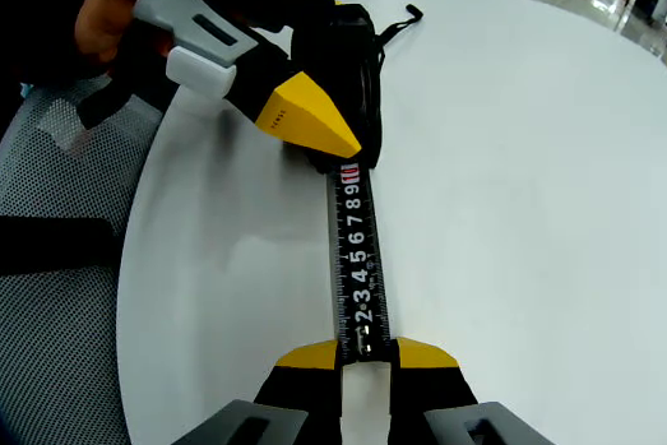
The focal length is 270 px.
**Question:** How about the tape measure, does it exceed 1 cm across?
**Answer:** yes

